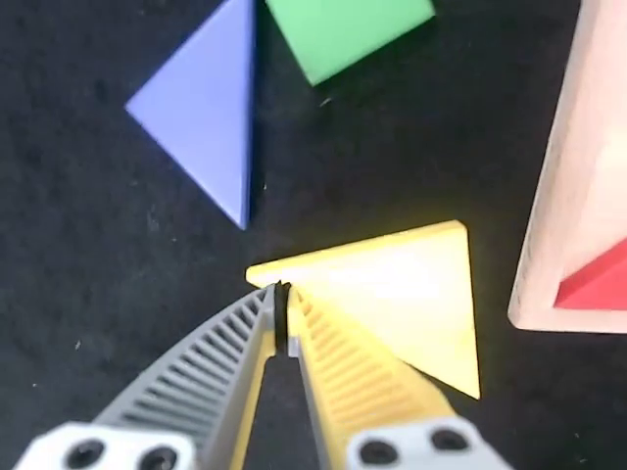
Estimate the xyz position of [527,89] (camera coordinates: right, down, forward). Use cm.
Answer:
(6.2, -3.9, 12.4)

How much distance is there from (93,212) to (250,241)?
5.0cm

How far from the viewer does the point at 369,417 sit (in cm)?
8.1

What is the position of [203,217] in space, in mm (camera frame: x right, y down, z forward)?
(-31, -4, 140)

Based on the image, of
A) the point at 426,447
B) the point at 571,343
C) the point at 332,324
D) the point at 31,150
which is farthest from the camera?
the point at 571,343

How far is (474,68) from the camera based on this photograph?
12.2 cm

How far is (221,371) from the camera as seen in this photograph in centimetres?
9.2

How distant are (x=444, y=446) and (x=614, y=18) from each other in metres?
0.116

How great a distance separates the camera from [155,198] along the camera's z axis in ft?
0.453

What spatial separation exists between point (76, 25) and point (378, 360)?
115 millimetres

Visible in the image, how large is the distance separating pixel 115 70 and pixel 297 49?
51 millimetres

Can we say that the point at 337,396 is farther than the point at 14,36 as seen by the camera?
No

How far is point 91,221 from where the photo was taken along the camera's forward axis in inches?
5.57

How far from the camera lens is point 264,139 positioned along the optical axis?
130 mm

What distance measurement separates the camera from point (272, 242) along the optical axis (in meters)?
0.144

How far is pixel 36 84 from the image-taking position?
0.125 meters

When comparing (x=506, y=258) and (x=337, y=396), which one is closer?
(x=337, y=396)
